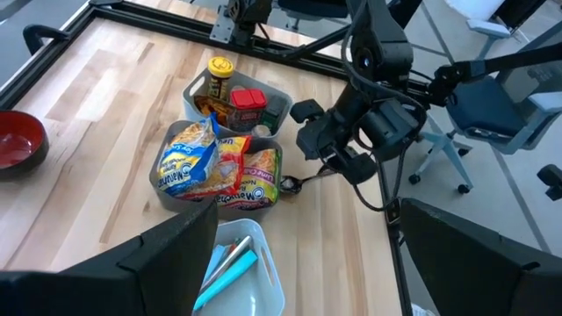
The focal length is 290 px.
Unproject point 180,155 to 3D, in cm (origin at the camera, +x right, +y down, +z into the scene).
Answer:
(-14.8, -0.7, 40.8)

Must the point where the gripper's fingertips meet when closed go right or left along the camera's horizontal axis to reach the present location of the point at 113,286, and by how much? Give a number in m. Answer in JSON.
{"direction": "left", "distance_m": 0.042}

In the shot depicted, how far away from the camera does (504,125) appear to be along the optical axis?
1504 mm

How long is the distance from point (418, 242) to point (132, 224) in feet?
1.500

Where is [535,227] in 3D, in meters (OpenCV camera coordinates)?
(1.705, 0.454, 1.905)

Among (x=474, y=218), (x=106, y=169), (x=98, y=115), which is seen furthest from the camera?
(x=474, y=218)

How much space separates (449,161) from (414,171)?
361 mm

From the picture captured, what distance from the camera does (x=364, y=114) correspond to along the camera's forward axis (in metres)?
0.427

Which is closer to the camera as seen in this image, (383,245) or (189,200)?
(189,200)

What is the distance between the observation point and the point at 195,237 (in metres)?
0.086

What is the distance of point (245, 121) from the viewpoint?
0.559 meters

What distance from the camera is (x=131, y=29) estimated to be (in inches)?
27.76

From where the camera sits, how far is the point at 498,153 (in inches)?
89.92

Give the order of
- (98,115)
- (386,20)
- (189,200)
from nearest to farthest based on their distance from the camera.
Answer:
1. (386,20)
2. (189,200)
3. (98,115)

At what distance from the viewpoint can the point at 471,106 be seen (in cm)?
153.5

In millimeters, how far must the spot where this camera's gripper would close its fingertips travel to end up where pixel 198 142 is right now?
337

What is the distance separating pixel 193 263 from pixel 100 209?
1.466 feet

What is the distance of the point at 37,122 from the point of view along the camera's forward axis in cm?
42.6

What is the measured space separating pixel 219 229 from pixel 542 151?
10.280 feet

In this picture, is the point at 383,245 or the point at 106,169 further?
the point at 383,245

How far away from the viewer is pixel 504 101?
1662 millimetres

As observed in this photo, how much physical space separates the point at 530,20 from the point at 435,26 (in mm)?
1510

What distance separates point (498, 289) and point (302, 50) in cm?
77.1

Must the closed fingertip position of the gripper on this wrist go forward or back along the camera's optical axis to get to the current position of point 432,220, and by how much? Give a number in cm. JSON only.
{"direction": "back", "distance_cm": 2.3}

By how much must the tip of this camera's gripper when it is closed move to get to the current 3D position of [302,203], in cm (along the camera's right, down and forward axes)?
(2.7, 6.3, 44.0)

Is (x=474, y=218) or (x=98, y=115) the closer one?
(x=98, y=115)

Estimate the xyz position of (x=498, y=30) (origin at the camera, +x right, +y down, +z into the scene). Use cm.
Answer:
(120.1, -72.9, 157.2)
